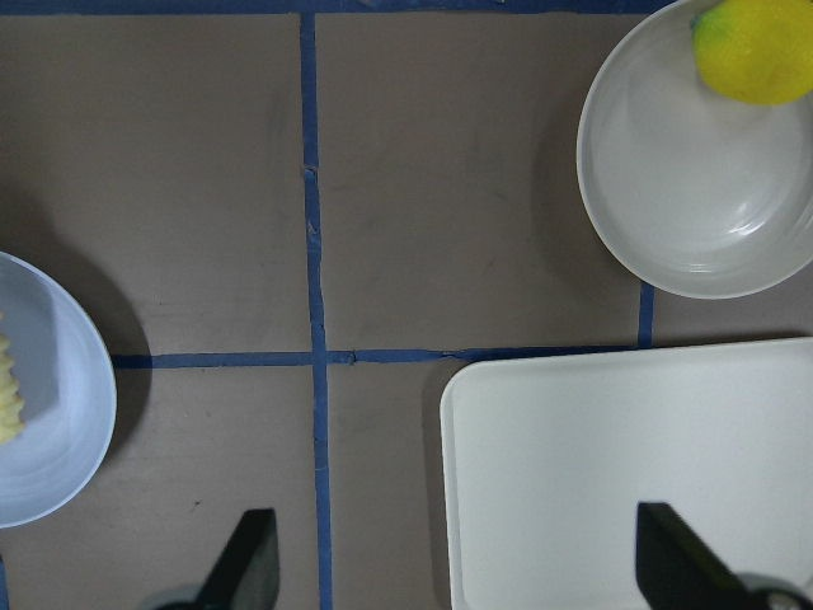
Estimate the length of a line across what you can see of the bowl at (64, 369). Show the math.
Physical size ≈ 15.7 cm
Edges: (57, 285), (57, 507)
Size in the image = 507 − 285 = 222 px
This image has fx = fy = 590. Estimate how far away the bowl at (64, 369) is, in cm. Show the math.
Distance from the camera = focal length × physical size / size in the image = 590 × 15.7 / 222 = 41.7 cm
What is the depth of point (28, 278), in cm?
39.8
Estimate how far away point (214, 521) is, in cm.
44.3
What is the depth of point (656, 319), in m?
0.432
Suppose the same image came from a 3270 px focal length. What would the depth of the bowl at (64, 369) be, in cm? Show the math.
Distance from the camera = focal length × physical size / size in the image = 3270 × 15.7 / 222 = 231.3 cm
